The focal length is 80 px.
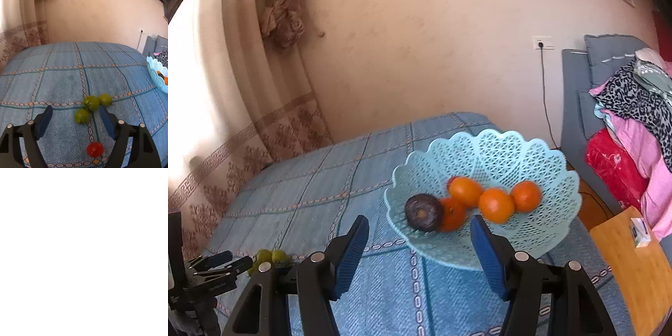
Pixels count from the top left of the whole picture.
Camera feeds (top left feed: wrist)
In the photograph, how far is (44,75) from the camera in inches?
8.37

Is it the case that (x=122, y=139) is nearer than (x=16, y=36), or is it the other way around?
(x=122, y=139)

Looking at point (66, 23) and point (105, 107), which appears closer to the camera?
point (105, 107)

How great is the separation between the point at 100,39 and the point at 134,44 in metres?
0.665

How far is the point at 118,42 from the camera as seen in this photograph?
3.495ft

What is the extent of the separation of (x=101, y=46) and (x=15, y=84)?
0.437 m

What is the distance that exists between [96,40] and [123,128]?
46.78 inches

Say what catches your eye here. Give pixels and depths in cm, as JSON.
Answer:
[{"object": "red fruit", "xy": [95, 149], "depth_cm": 9.0}, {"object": "blue checked cloth", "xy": [57, 84], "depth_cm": 19.7}]

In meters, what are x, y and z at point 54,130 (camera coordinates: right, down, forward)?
(-0.052, 0.086, 0.123)

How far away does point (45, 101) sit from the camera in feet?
0.517

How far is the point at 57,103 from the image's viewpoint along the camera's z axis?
16.1cm

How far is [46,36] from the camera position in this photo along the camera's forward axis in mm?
837

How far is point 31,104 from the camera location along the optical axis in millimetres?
147

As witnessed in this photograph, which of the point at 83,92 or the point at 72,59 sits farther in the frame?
the point at 72,59

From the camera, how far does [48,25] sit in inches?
30.01

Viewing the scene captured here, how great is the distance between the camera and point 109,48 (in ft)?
1.305

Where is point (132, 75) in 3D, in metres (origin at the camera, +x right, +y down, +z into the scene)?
(0.178, -0.033, 0.249)

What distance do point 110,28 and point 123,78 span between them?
105.2 centimetres
